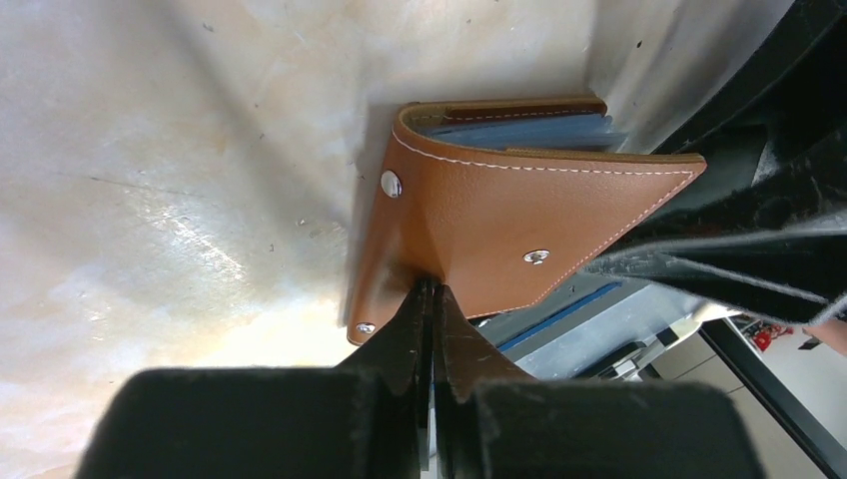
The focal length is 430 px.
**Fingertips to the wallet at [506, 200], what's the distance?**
5.5 cm

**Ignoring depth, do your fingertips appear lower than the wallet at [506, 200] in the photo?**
yes

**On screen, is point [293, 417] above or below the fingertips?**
below

